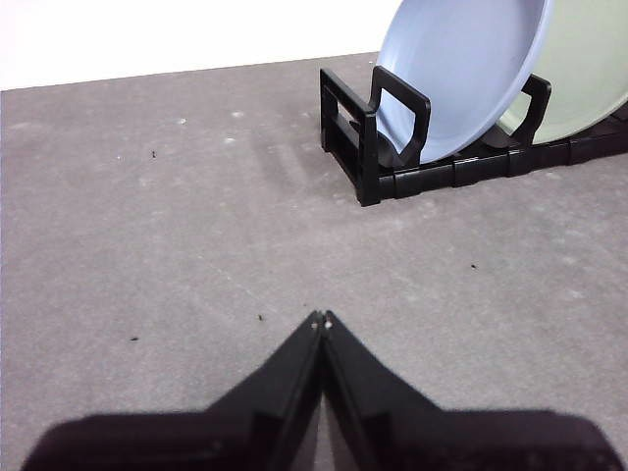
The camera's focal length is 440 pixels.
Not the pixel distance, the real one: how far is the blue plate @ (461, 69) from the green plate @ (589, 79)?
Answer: Around 112 mm
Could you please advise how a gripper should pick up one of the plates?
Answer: Grip it gently by its exposed rim and lift it clear of the rack's dividers before moving it sideways.
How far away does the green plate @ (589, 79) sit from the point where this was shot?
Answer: Around 385 mm
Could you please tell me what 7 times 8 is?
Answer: 56
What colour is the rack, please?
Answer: The rack is black.
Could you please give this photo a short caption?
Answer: Plates in a dish rack
